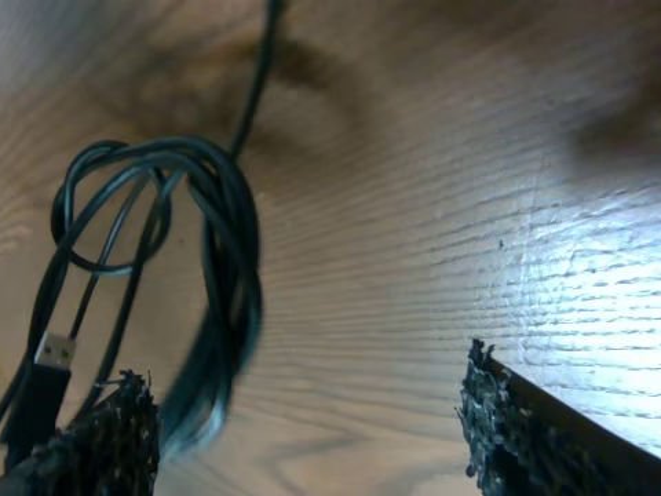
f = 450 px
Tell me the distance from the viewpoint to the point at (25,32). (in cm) about 26 centimetres
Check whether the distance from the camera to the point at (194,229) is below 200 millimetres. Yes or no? no
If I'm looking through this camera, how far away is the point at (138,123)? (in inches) about 9 inches
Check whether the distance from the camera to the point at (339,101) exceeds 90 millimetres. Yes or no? yes
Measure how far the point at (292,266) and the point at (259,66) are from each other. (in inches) about 3 inches
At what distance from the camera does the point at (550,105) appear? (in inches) about 5 inches
